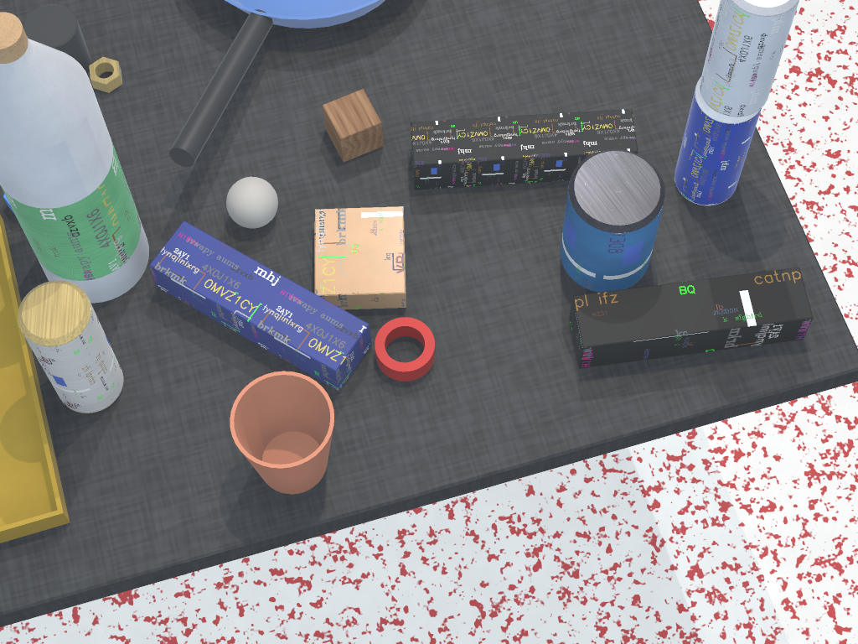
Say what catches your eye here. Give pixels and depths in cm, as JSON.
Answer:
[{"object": "can", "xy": [611, 220], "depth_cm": 118.8}]

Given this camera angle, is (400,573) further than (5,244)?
Yes

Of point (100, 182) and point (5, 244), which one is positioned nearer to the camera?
point (100, 182)

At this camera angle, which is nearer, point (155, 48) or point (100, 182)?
point (100, 182)

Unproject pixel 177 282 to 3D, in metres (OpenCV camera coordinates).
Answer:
(-0.201, -0.032, 1.252)

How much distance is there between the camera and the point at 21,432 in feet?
4.05

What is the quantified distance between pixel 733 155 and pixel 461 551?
2.811 ft

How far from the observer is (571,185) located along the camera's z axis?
120.3 centimetres

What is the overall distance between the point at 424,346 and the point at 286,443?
0.445ft

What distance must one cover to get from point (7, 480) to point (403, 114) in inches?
17.85

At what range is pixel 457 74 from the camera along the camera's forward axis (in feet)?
4.53

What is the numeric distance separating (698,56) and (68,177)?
577 mm

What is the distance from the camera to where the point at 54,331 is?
3.696 feet

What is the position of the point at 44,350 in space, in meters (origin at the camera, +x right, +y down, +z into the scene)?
(-0.278, 0.021, 1.135)

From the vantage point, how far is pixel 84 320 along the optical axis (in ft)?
3.71

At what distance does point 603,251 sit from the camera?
1.22 meters

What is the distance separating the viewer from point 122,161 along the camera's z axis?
4.413 feet

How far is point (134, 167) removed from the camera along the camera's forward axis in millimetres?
1342
